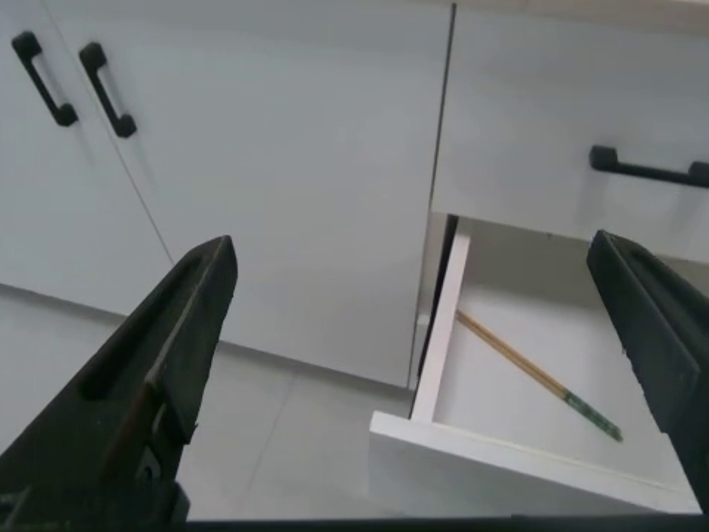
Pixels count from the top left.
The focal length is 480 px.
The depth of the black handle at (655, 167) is 0.378 m.
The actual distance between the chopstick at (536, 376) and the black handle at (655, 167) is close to 0.285 m.
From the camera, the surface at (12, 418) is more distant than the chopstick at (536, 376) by 0.309 m.
